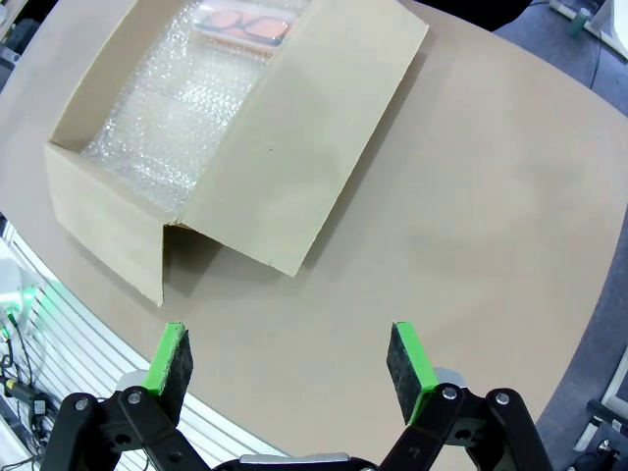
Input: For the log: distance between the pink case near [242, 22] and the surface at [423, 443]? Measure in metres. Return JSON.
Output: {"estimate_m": 0.491}
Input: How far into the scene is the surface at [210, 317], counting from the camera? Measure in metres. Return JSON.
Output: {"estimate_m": 0.404}
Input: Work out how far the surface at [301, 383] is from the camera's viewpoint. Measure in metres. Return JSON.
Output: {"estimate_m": 0.379}
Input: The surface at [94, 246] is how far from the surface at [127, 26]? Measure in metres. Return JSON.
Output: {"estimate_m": 0.303}
